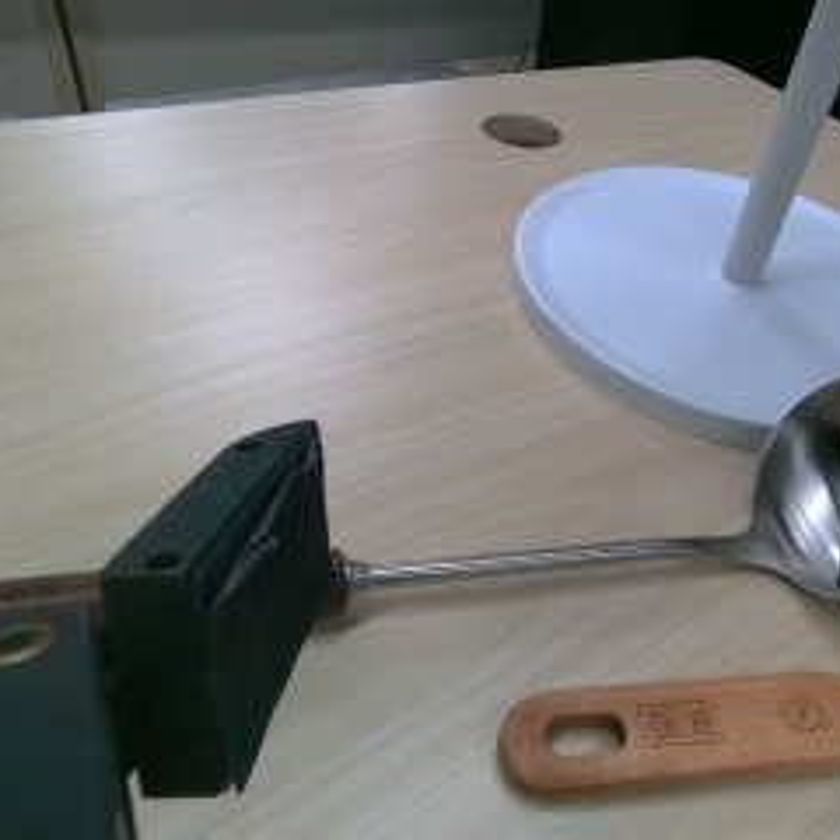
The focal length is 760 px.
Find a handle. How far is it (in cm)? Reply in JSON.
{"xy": [785, 726], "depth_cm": 19.0}
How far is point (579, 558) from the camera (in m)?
0.22
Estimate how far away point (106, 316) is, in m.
0.28
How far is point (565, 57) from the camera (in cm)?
132.2
